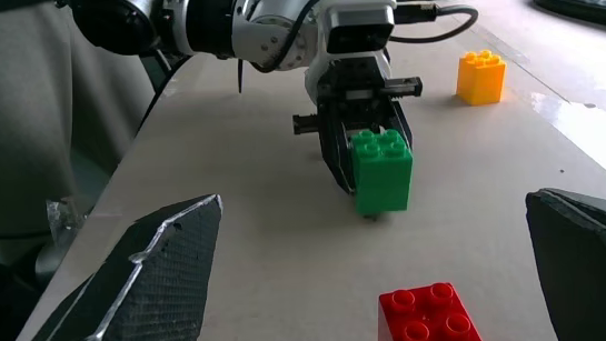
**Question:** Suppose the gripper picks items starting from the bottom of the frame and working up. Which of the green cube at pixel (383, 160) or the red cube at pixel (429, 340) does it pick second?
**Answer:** The green cube

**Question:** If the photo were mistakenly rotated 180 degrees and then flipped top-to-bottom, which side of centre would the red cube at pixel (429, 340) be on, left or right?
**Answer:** Left

